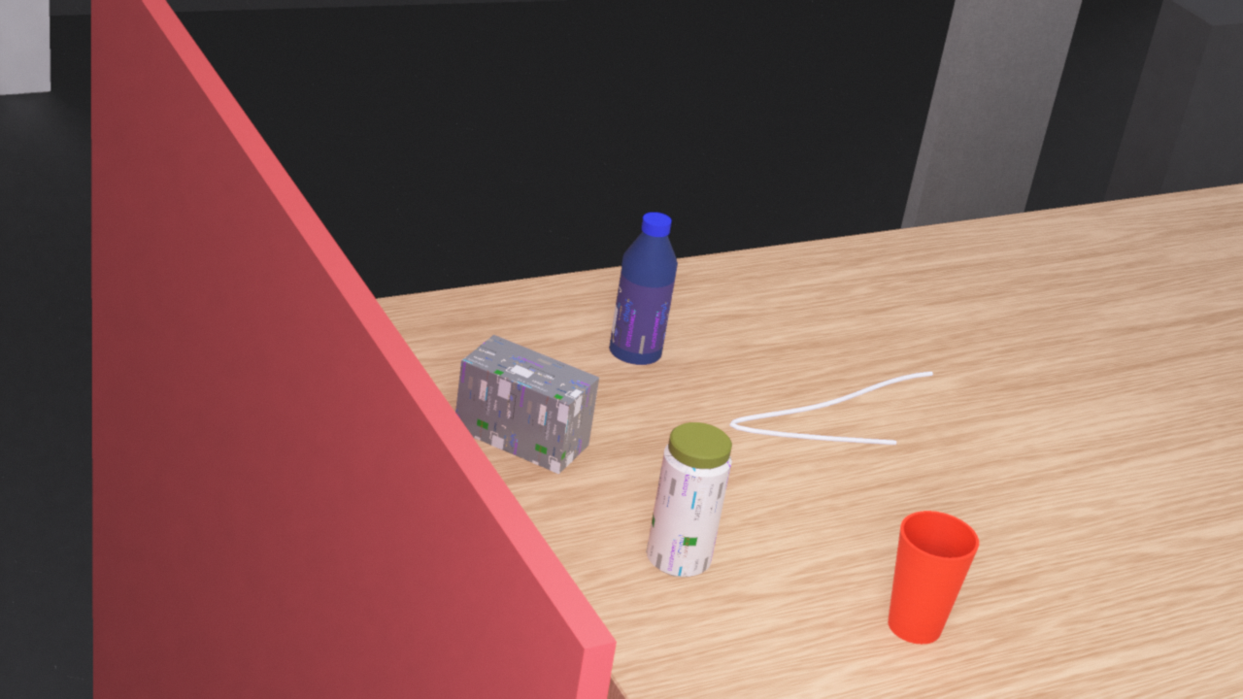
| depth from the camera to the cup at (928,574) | 1.8 m. |
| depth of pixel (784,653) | 1.8 m. |
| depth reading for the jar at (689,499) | 1.8 m. |
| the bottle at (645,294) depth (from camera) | 2.2 m. |
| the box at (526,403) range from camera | 2.0 m. |
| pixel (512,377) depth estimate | 2.0 m. |
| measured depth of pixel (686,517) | 1.9 m. |
